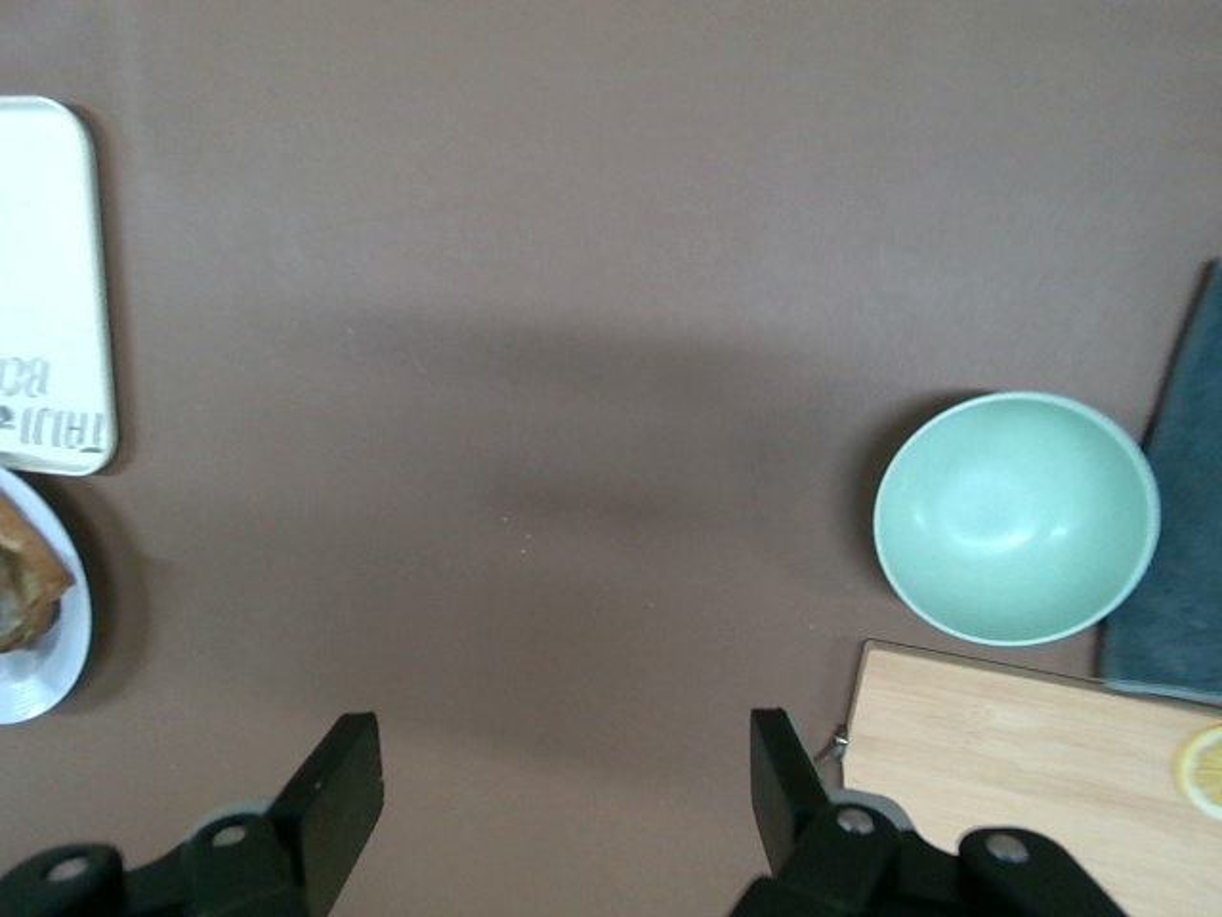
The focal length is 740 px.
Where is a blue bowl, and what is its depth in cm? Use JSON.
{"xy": [1016, 511], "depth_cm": 40.9}
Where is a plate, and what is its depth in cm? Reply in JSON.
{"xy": [41, 673], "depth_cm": 57.0}
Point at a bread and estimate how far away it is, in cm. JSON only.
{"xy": [35, 577], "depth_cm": 52.7}
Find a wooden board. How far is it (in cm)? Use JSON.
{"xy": [974, 744], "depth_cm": 44.0}
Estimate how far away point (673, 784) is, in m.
0.499
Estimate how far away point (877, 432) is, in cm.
43.2
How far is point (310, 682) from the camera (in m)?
0.551
